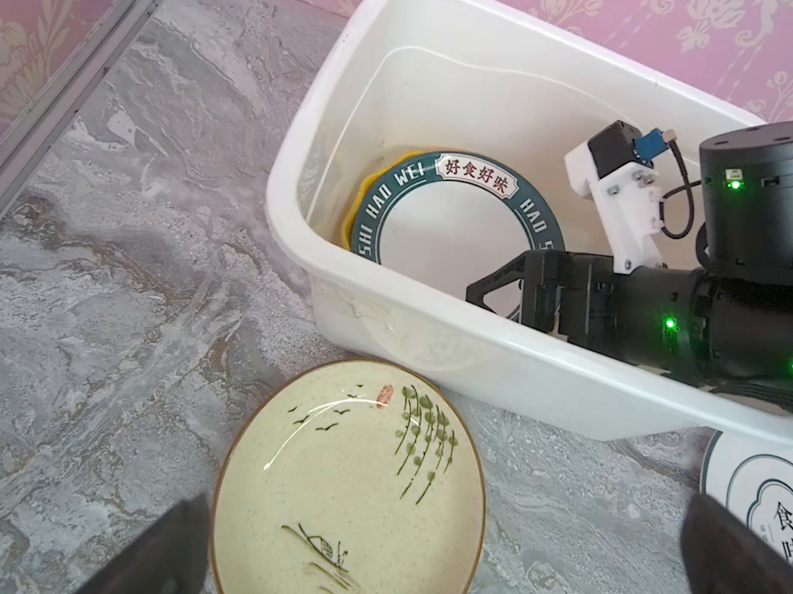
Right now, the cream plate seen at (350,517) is 284 millimeters from the gripper tips.
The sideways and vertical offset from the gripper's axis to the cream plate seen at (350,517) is 63 millimeters left and 224 millimeters down.
